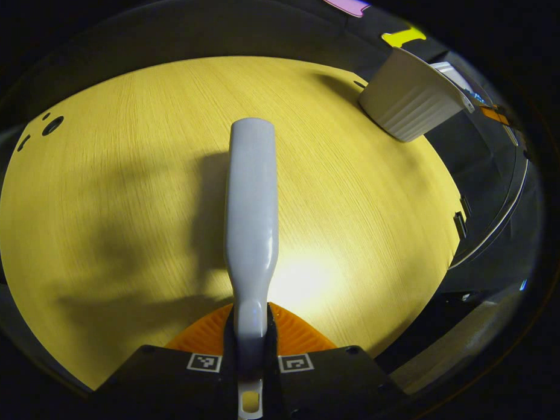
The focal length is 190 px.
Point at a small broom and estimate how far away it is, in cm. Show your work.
Pixel: (251, 215)
Edge pixels: (229, 275), (273, 275)
Apparent size = 273 - 229 = 44 px
Actual size ~ 2.3 cm
Distance = focal length * actual size / apparent size = 190 * 2.3 / 44 = 9.9 cm
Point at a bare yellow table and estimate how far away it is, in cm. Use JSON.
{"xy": [107, 210], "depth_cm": 15.8}
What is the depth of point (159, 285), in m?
0.152
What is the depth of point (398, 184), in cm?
24.6
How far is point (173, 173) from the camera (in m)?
0.182
